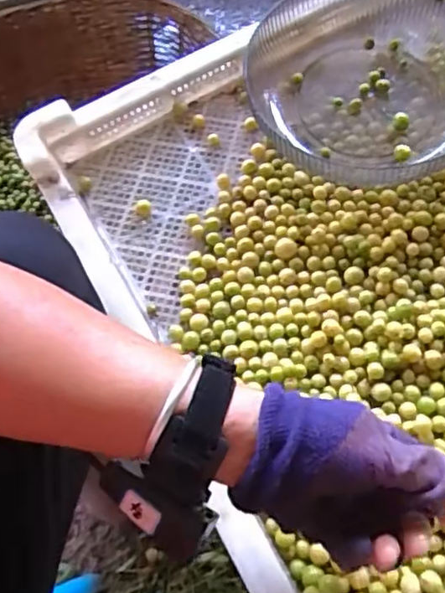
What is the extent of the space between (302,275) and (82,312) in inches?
9.32

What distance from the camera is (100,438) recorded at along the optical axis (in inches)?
13.46

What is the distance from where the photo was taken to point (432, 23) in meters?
0.59

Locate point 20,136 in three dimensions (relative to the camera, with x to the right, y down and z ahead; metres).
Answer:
(-0.192, -0.154, 0.563)

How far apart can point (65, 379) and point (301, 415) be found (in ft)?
0.43

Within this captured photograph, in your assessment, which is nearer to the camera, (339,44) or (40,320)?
(40,320)

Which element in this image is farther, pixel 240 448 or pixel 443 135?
pixel 443 135

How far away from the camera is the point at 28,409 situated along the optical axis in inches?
13.24

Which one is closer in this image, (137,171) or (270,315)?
(270,315)

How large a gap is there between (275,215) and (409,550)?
0.30 metres

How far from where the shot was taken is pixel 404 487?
1.150 ft

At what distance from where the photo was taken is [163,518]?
14.25 inches

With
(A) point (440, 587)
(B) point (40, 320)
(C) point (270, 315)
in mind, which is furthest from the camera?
(C) point (270, 315)

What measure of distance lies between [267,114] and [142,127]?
0.16 meters

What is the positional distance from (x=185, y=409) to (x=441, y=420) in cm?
23.4

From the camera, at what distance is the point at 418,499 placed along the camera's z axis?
350 mm

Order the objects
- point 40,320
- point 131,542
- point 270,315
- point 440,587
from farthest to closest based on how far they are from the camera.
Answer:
point 131,542
point 270,315
point 440,587
point 40,320

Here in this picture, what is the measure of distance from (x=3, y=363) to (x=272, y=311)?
9.93 inches

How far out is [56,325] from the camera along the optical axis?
331 mm

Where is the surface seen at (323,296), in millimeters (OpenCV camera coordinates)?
(89, 0, 511)

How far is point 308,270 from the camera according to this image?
52.8 cm

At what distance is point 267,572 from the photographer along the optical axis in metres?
0.42

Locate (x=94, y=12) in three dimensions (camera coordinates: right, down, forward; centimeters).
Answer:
(-21.5, -47.6, 95.0)
